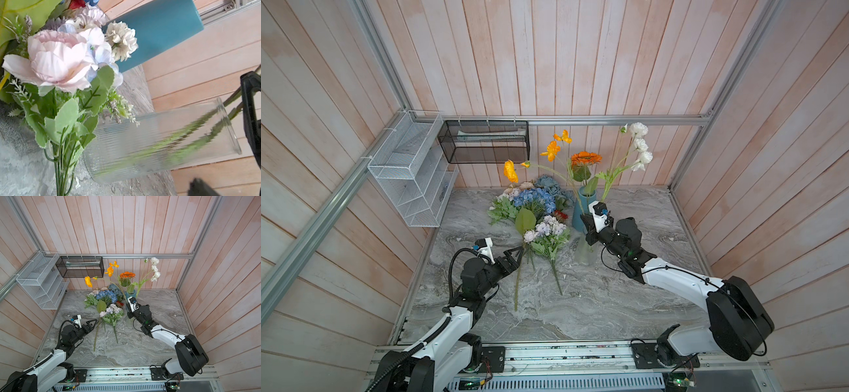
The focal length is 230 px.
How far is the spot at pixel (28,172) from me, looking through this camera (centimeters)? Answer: 24.4cm.
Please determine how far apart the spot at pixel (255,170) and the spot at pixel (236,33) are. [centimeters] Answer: 41.4cm.
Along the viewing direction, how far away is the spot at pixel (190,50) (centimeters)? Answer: 92.7cm.
